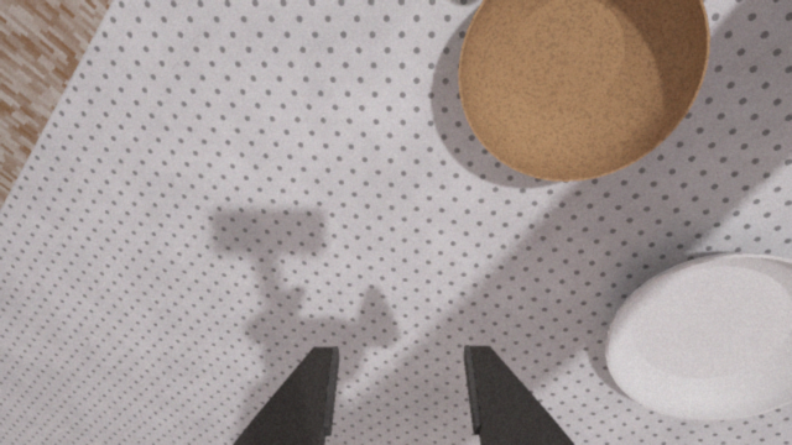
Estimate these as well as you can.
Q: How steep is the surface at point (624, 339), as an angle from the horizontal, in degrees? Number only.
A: 34
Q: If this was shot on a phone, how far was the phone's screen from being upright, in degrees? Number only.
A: 60
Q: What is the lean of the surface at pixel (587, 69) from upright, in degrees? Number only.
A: 90
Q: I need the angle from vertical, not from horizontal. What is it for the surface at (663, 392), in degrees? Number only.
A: 49
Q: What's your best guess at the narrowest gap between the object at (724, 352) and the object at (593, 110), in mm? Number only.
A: 83
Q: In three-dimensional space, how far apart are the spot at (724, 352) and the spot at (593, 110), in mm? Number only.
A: 194
